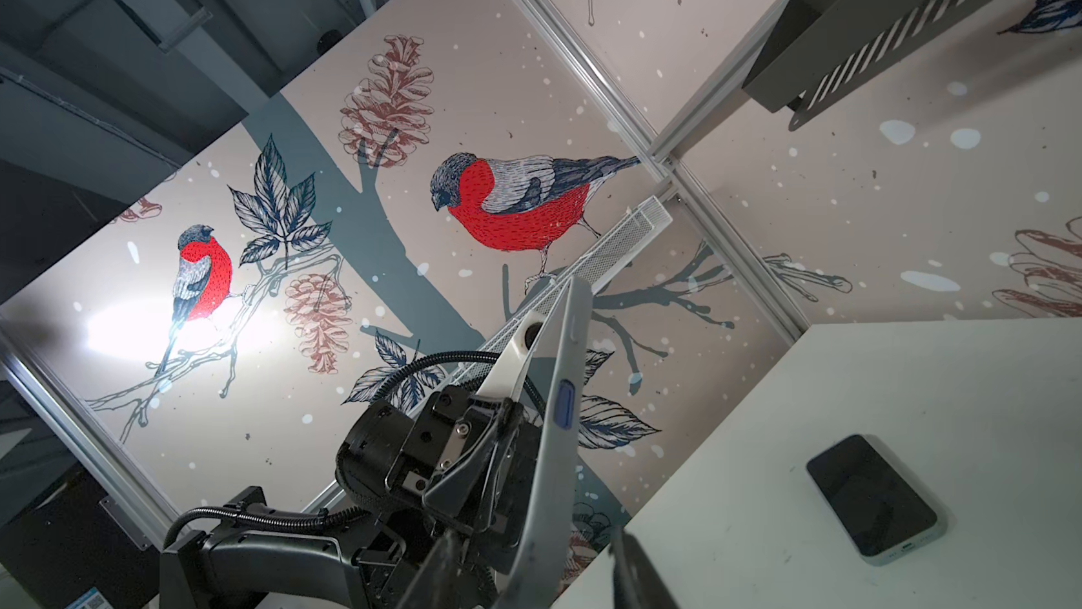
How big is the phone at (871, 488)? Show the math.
Actual size ≈ 13.7 cm
Opposite edges: (841, 441), (910, 551)
Size in pixels = sqrt((910 - 841)^2 + (551 - 441)^2) = 130 px
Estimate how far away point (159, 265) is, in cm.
74.0
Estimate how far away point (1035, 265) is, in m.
0.458
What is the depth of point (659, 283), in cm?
83.8
